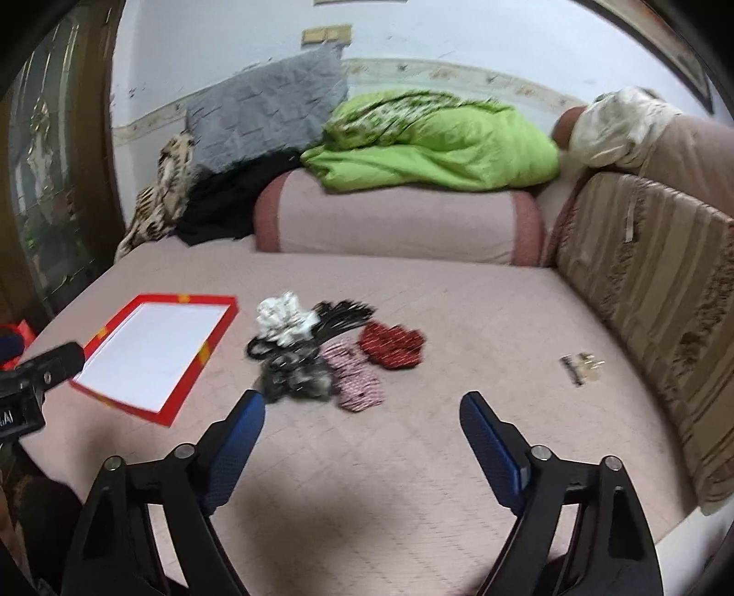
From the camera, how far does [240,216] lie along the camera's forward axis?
2.479 ft

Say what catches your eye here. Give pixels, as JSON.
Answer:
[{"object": "striped cushion", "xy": [652, 294]}]

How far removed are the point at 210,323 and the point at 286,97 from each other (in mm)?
694

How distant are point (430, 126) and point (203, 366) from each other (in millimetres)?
703

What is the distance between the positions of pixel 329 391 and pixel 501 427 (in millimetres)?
243

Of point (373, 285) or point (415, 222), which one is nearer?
point (373, 285)

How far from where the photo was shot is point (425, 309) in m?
0.489

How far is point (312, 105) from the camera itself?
0.646 metres

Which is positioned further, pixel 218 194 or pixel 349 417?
pixel 218 194

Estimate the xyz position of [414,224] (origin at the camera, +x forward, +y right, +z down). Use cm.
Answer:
(66.1, 12.6, -22.6)

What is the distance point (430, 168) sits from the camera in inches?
24.06

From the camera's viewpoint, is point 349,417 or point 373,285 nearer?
point 349,417

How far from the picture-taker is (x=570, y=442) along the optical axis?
0.247 meters

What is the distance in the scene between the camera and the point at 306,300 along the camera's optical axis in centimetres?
50.6

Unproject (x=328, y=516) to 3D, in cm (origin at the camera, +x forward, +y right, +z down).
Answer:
(20.6, -3.0, 18.0)

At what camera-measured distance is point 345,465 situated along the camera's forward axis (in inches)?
9.99

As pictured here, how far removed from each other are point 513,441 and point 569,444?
28.6 centimetres

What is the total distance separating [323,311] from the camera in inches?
16.31
